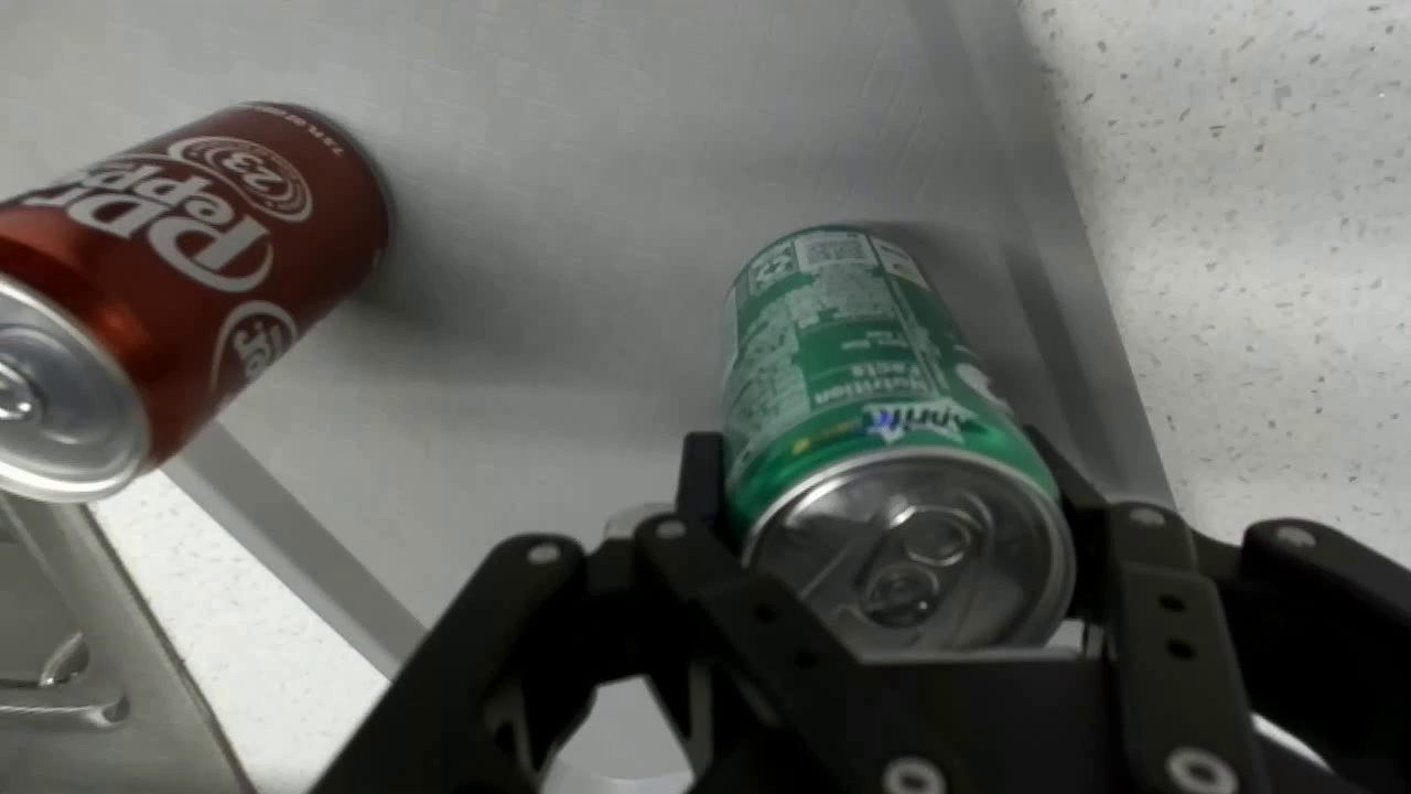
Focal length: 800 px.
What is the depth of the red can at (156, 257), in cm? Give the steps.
Physical span ≈ 5.8 cm
Edges: (114, 156), (220, 407)
Span in pixels = √((220 − 114)² + (407 − 156)²) = 272 px
Depth = focal length × physical span ÷ span in pixels = 800 × 5.8 ÷ 272 = 17.1 cm
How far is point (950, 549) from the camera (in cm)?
13.2
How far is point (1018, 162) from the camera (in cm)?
19.6
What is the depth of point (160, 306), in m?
0.155
